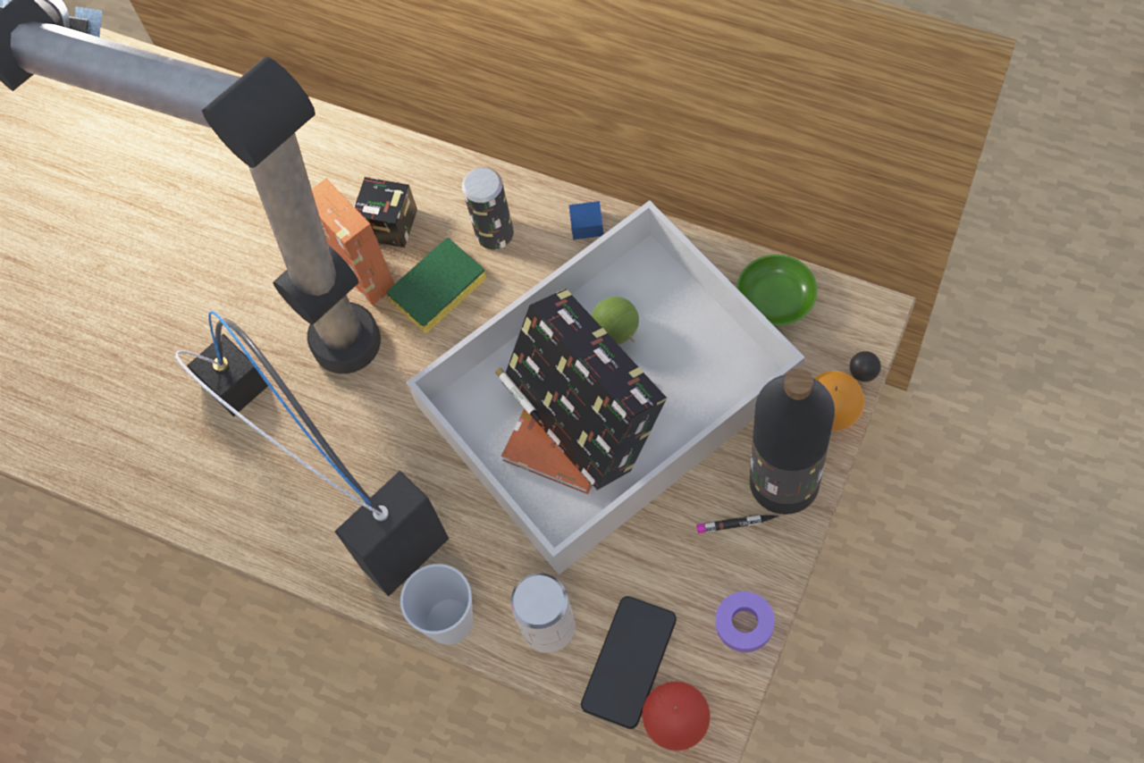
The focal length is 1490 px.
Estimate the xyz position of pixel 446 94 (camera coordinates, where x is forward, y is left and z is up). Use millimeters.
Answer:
(2579, 217, 496)

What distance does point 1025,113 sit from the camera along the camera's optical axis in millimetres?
3095

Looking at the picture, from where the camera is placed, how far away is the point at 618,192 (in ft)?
8.65

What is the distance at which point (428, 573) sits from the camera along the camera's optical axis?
1.76m

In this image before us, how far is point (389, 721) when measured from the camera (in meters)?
2.69

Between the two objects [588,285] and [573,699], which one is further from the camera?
[588,285]

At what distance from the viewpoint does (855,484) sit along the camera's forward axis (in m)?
2.80

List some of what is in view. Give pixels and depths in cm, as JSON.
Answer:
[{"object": "ball", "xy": [865, 366], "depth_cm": 188.3}, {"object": "marker", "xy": [733, 523], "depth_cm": 184.1}]

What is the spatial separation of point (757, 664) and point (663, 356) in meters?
0.42

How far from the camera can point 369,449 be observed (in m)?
1.93

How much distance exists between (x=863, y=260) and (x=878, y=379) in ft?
2.04

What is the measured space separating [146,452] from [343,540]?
0.39 meters

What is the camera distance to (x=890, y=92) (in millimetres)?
2061

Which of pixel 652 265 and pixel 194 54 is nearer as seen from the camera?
pixel 652 265

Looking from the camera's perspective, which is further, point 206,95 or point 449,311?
point 449,311

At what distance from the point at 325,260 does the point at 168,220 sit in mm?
469

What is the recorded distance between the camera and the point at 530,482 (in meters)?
1.89

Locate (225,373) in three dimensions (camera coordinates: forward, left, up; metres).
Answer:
(1.922, 0.446, 0.010)
